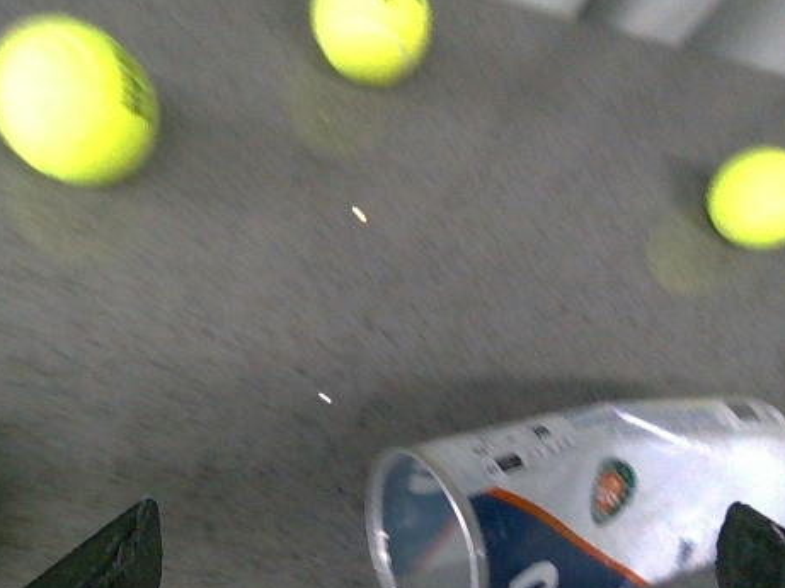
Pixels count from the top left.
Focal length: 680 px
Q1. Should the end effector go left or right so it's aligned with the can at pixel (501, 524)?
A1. Pretty sure it's right.

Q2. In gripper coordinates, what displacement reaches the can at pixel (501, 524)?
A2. You'd move 37 mm right, 90 mm down and 104 mm forward.

